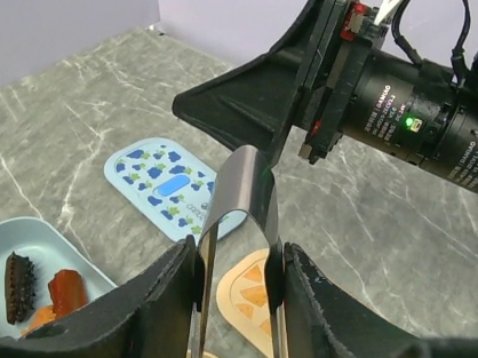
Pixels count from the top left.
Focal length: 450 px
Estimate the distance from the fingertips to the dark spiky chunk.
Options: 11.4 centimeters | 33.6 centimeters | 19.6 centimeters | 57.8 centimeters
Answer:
33.6 centimeters
